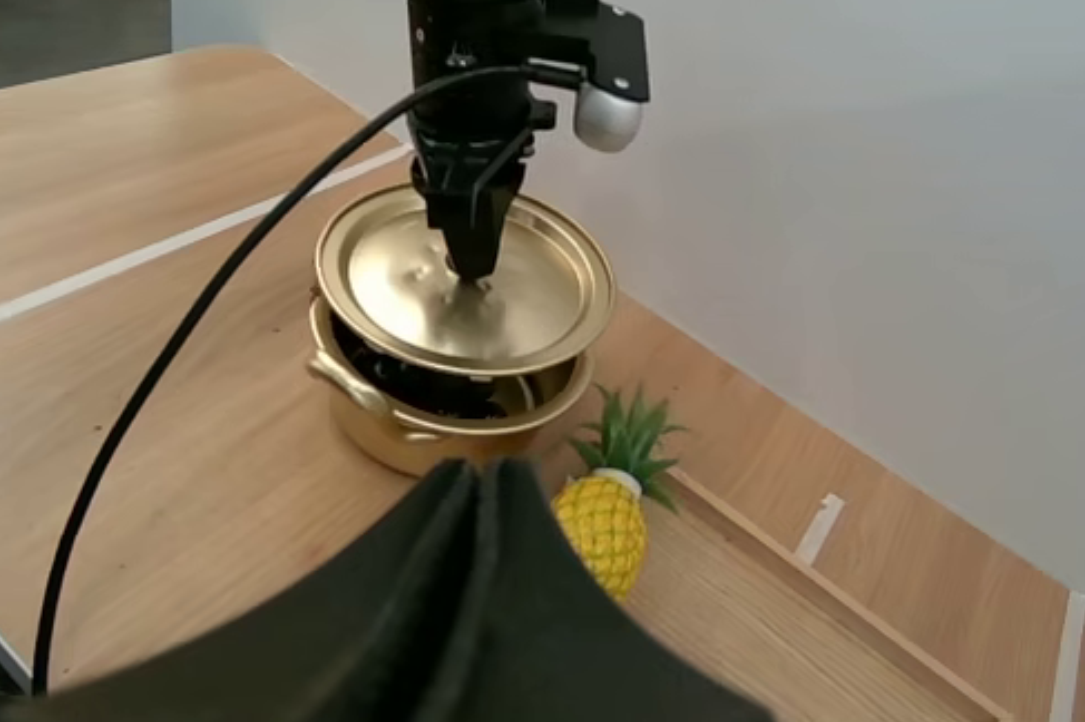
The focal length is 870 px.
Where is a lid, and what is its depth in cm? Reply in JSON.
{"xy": [515, 322], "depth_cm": 48.0}
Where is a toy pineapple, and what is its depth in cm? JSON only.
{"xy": [600, 506], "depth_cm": 42.9}
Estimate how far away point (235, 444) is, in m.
0.475
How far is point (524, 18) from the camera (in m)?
0.383
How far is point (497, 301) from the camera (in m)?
0.488
